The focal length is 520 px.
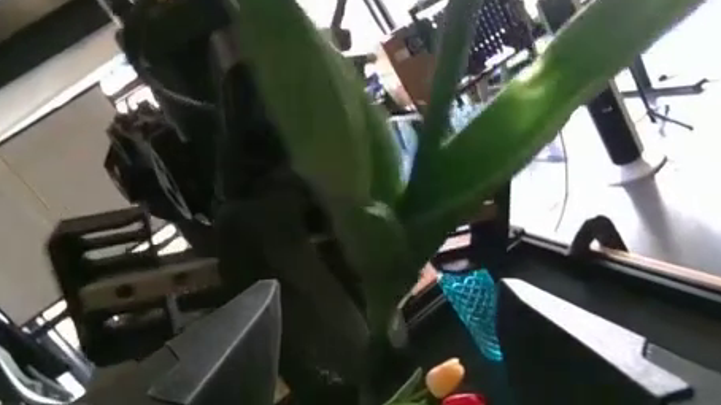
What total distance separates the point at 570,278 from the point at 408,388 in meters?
0.243

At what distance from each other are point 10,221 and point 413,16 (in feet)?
7.753

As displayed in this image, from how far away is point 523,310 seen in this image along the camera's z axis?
9.2cm

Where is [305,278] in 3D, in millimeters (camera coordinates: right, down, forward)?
(-18, 24, 165)

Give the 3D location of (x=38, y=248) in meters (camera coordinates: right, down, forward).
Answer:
(-1.774, 0.254, 2.785)

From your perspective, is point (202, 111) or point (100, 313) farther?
point (202, 111)

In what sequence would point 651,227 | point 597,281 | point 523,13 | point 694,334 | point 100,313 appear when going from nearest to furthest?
point 100,313, point 694,334, point 597,281, point 651,227, point 523,13

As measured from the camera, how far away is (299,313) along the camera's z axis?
0.530 ft

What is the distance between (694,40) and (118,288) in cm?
404.5

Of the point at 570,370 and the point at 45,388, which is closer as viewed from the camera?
the point at 570,370

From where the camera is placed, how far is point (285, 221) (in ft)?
0.592

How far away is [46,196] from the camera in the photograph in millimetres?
2779

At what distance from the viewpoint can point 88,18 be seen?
310.5 centimetres

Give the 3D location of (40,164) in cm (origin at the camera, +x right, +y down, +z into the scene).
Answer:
(-174.6, -20.8, 276.4)

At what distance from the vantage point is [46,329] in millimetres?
2838

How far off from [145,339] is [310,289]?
0.080 m

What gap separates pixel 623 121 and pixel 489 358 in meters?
2.203

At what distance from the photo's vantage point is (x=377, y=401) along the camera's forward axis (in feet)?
2.082

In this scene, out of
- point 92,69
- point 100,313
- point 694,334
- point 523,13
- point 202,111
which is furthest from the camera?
point 92,69

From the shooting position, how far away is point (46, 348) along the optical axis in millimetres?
2633

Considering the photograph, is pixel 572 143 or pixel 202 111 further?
pixel 572 143

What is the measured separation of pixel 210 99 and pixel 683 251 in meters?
2.056

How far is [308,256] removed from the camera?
0.564 feet
